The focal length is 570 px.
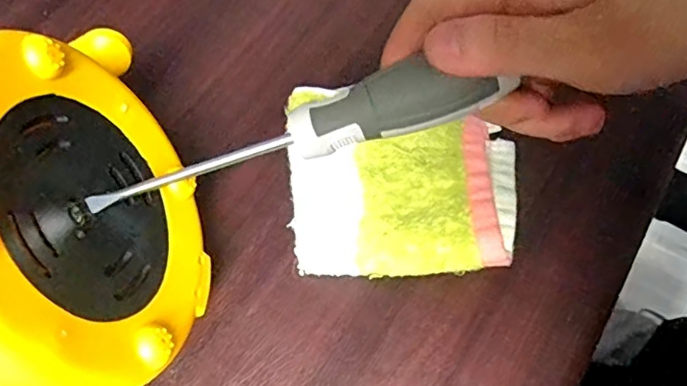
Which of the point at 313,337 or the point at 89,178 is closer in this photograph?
the point at 89,178

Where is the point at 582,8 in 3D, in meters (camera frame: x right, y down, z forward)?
(0.078, -0.061, 0.186)

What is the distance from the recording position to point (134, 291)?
251mm

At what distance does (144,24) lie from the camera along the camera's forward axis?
1.580 feet

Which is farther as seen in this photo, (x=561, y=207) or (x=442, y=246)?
(x=561, y=207)

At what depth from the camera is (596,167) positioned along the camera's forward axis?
365mm

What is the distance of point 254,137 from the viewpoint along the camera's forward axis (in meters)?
0.42

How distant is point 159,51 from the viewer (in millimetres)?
467

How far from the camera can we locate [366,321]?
0.34 meters

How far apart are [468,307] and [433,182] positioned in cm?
7.9

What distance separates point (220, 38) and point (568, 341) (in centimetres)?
35.1

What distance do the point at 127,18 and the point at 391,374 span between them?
0.37 m

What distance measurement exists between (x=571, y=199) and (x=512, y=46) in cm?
20.5

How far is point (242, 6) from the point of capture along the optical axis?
488mm

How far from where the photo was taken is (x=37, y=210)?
8.79 inches

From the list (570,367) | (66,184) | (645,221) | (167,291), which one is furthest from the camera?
(645,221)

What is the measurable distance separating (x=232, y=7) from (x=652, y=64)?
379 millimetres

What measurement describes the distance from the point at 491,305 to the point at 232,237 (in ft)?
0.56

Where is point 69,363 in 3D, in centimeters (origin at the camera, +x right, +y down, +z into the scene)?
(-9.7, 6.0, 20.0)

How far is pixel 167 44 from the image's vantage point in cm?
47.2

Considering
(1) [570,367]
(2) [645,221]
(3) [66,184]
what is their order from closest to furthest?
1. (3) [66,184]
2. (1) [570,367]
3. (2) [645,221]

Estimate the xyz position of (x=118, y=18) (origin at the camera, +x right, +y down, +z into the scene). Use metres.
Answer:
(-0.192, -0.150, 0.485)
